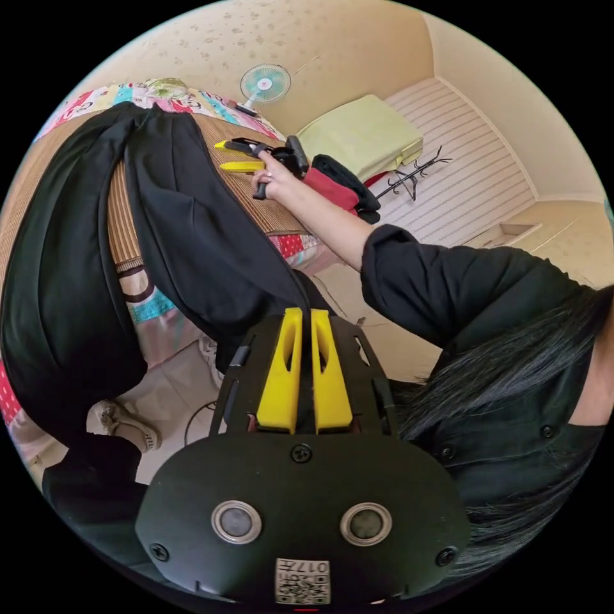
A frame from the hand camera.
Determine whether the spot at column 345, row 157 is positioned at a distance of less than 300 cm from the camera. Yes or no?
Yes.
Estimate the distance between the camera and the spot at column 339, row 187. Round it.
57 cm.
How far does the camera sit from the spot at column 417, row 199? Round it.
165 cm.
Quick one: depth of the spot at column 348, row 204? Round it.
60 cm.
What's the spatial distance between the spot at column 339, row 187 and the spot at column 345, row 157? Round it.
155 cm.
How far back from the lens is the spot at column 356, row 159? Round it.
147 cm.
